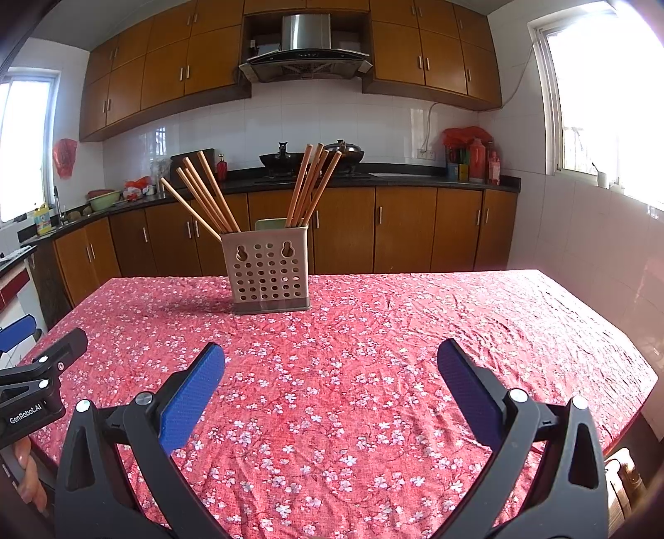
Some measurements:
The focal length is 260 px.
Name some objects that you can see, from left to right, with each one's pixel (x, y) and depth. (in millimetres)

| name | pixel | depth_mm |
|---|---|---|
| black cutting board | [177, 161] | 1710 |
| wooden chopstick | [184, 175] | 279 |
| red bottle | [222, 167] | 1770 |
| beige plastic utensil holder | [267, 268] | 389 |
| black wok | [283, 162] | 1525 |
| wooden chopstick | [306, 194] | 341 |
| red floral tablecloth | [338, 418] | 233 |
| black wok | [352, 154] | 1551 |
| red plastic bag | [455, 137] | 1757 |
| red bottle | [477, 163] | 1620 |

